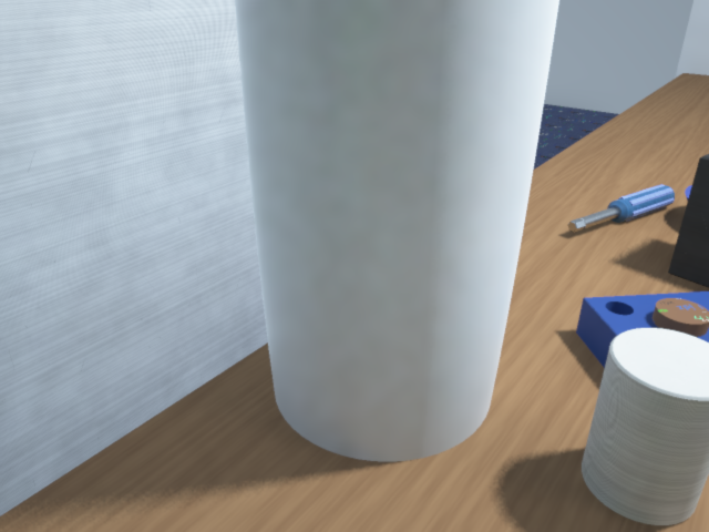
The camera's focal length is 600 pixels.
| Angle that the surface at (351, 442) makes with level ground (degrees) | 87 |
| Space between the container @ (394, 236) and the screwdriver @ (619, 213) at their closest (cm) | 17.2 |
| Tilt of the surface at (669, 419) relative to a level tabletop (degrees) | 90 |
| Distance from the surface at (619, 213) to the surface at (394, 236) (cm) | 33.2 |
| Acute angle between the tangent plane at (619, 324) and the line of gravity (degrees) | 90 |
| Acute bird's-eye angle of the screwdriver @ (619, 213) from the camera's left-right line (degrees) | 34 |
